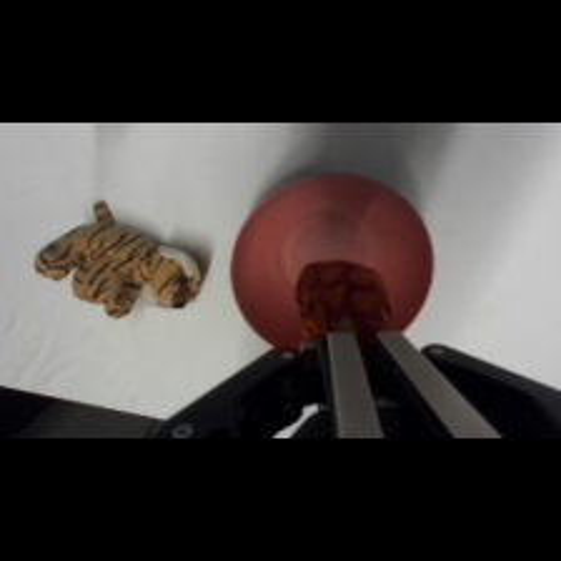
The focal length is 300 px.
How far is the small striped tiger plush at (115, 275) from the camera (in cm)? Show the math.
True span ≈ 7.6 cm
Edges: (98, 304), (142, 234)
Span in pixels = sqrt((142 - 98)^2 + (304 - 234)^2) = 83 px
Depth = focal length * true span / span in pixels = 300 * 7.6 / 83 = 27.5 cm
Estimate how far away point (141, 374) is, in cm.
38.0
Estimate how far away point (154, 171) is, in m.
0.292
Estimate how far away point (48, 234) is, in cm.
32.1
